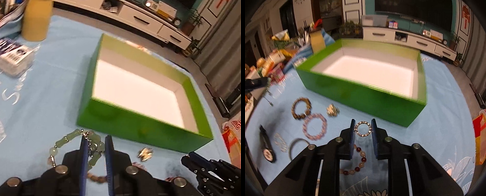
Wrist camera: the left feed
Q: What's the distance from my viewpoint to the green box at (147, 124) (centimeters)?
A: 23.3cm.
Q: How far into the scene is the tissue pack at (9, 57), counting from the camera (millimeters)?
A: 212mm.
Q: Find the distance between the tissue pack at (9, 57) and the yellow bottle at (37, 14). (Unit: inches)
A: 5.1in.
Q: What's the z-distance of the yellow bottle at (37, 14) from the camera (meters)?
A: 0.272m.
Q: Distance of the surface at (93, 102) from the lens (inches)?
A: 7.8in.
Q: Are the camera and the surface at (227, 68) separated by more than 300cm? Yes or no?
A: No.
